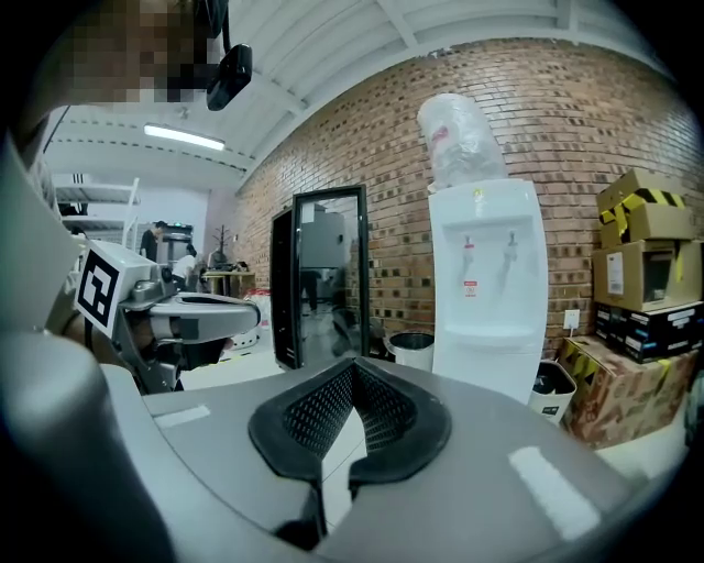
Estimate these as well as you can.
Depth of the surface at x=340, y=127 minus depth of the surface at x=479, y=320? A rough figure will do. Answer: 30 inches
If you measured from the camera, would the surface at x=347, y=198 or the surface at x=201, y=316 be closer? Answer: the surface at x=201, y=316
the depth at the surface at x=438, y=339? A rough figure will do. Answer: 16 inches
The surface at x=392, y=158: less than 50 inches from camera? Answer: yes
What's the distance between the surface at x=479, y=320 and the surface at x=461, y=176? A rough figure will do. Answer: 16 inches
